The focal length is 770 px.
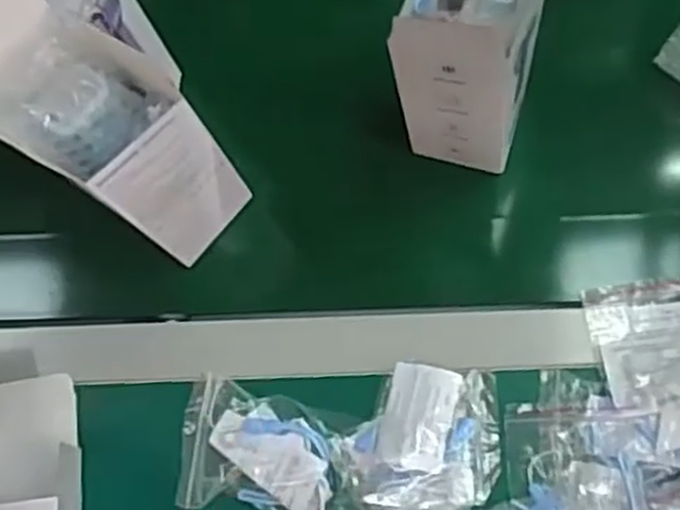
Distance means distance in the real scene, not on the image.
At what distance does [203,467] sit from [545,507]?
22.5cm

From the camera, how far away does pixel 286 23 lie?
0.787 metres

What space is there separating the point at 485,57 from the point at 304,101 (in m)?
0.423

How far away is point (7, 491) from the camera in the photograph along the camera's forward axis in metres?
0.555

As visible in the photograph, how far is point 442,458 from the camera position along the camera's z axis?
49.6 centimetres

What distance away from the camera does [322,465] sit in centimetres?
51.2

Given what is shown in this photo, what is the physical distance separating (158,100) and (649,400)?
0.357m

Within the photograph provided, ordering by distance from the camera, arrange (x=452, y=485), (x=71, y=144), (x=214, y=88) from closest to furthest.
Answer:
(x=71, y=144), (x=452, y=485), (x=214, y=88)

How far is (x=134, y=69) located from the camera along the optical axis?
1.479 feet

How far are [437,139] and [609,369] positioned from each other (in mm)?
201

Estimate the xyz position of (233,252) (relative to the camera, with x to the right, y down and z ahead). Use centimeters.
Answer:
(-11.0, -0.3, 84.3)

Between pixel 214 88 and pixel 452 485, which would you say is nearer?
pixel 452 485

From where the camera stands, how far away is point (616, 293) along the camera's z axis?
52.6cm

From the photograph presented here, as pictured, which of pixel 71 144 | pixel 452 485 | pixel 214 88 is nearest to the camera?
pixel 71 144

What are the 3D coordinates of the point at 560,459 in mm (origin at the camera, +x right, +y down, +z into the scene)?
(146, 136, 496)

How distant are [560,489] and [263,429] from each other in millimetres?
199

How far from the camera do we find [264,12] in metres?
0.784

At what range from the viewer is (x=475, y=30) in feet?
1.311

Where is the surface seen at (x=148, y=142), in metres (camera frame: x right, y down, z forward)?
(-0.103, -0.062, 0.442)

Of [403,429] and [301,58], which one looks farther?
[301,58]

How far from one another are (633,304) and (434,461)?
0.178 m

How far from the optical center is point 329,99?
819 mm

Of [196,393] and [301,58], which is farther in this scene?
[301,58]
